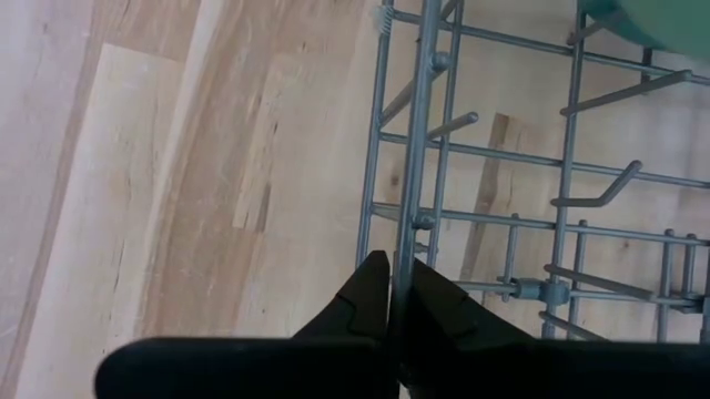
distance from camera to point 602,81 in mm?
about 218 mm
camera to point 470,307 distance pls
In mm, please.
about 69 mm
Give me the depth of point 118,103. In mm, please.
about 190 mm
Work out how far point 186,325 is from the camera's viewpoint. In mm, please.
about 195 mm
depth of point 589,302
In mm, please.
about 220 mm
